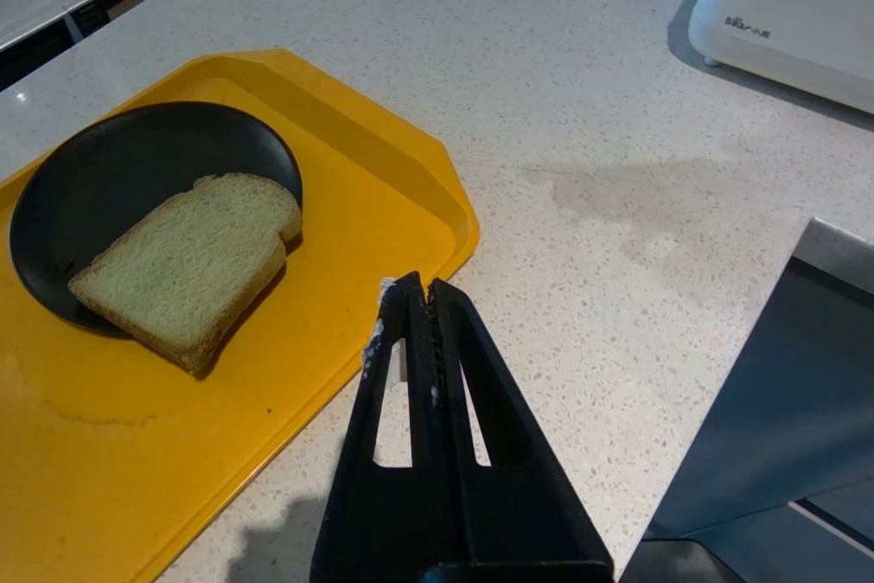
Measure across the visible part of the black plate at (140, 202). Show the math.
Actual size ≈ 20.0 cm
Endpoints: (24, 285), (258, 120)
Apparent size = √((258 − 24)² + (285 − 120)²) = 286 px
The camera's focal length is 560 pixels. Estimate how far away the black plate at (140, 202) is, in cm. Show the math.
Depth = focal length × actual size ÷ apparent size = 560 × 20.0 ÷ 286 = 39.2 cm
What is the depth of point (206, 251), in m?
0.350
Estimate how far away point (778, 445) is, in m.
0.640
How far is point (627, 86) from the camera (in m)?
0.475
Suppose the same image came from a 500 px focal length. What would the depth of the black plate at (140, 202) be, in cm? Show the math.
Depth = focal length × actual size ÷ apparent size = 500 × 20.0 ÷ 286 = 35.0 cm
